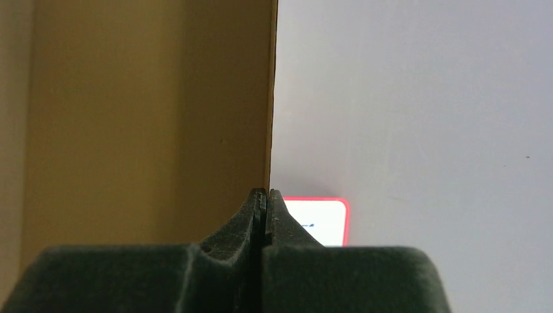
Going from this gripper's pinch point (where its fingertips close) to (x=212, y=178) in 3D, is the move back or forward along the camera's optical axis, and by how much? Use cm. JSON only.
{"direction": "forward", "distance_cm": 4.6}

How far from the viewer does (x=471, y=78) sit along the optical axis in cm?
41.9

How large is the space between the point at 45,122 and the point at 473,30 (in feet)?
1.752

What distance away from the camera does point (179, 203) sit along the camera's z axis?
199 millimetres

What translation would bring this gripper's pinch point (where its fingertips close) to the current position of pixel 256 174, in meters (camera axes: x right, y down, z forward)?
(-0.009, -0.008, 0.037)

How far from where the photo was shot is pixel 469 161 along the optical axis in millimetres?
428

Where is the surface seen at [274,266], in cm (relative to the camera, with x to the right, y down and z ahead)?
(0.0, 1.2, 3.2)

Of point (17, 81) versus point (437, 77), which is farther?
point (437, 77)

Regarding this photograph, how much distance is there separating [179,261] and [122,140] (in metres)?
0.208

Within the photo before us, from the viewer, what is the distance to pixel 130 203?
20.7cm

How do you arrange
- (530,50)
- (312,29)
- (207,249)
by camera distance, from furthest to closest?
(312,29) → (530,50) → (207,249)

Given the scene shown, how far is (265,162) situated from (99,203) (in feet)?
0.438

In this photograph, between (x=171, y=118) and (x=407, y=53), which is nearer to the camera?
(x=171, y=118)

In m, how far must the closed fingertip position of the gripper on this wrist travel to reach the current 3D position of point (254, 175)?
0.039

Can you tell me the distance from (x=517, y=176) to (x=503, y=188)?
0.024 m

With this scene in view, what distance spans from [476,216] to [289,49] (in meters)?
0.416

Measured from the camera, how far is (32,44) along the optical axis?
21.2cm

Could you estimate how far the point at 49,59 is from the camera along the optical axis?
0.212 metres

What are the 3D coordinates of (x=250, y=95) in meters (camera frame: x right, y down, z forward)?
(-0.019, -0.042, 0.190)

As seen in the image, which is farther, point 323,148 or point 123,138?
point 323,148

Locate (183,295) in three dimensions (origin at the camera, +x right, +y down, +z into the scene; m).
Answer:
(-0.010, 0.015, 0.031)

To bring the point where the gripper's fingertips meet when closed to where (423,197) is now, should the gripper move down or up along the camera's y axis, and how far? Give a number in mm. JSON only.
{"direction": "down", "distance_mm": 46}

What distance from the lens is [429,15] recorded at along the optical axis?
0.438 m

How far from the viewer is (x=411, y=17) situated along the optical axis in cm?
44.8

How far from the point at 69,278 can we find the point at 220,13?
0.199 meters

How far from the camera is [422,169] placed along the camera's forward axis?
455 mm

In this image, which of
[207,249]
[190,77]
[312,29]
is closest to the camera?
[207,249]
